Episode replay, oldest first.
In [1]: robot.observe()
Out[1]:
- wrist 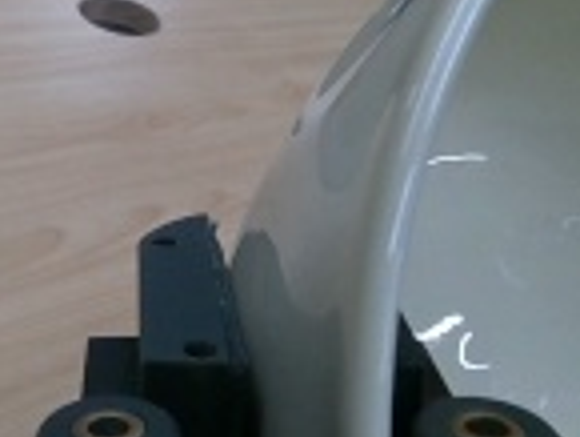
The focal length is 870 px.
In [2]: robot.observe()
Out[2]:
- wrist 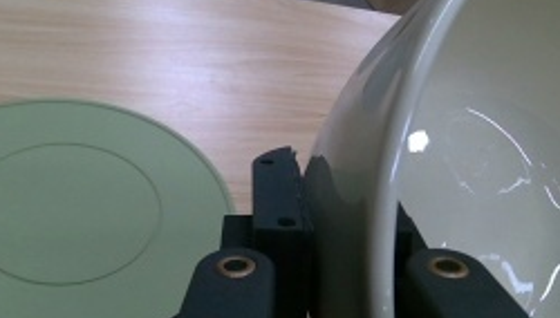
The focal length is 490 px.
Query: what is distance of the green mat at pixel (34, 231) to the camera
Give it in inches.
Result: The distance from the camera to the green mat at pixel (34, 231) comes out to 8.0in.
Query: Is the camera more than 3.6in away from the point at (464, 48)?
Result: Yes.
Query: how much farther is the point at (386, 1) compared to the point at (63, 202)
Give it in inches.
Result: Along the optical axis, the point at (386, 1) is offset behind the point at (63, 202) by 83.1in.
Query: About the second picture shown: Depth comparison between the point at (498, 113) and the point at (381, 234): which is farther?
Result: From the camera's viewpoint, the farther of the point at (498, 113) and the point at (381, 234) is the point at (498, 113).
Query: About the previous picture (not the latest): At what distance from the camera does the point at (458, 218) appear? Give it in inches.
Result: From the lens, the point at (458, 218) is about 6.3in away.
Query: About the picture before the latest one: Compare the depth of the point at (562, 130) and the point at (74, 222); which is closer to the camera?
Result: Comparing the point at (562, 130) with the point at (74, 222), the nearer to the camera is the point at (562, 130).
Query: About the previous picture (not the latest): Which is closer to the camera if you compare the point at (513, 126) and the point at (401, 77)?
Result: Comparing the point at (513, 126) with the point at (401, 77), the nearer to the camera is the point at (401, 77).
